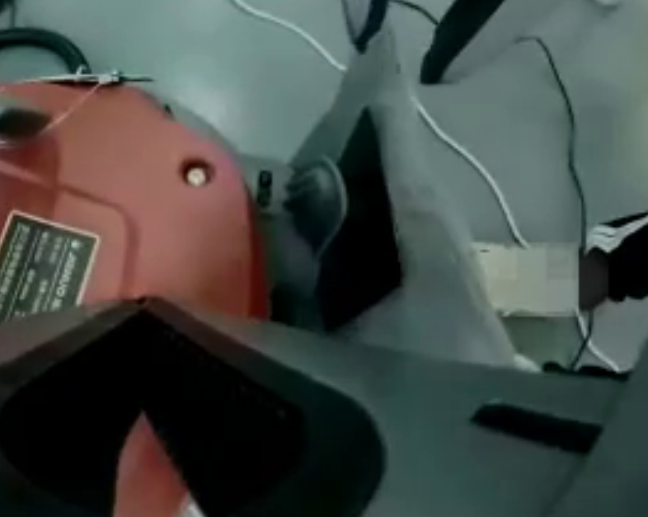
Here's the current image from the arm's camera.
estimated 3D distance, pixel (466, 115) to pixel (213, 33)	51 cm
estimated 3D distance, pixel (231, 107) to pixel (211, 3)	26 cm
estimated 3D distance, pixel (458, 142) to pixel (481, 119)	8 cm
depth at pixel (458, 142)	70 cm
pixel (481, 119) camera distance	73 cm
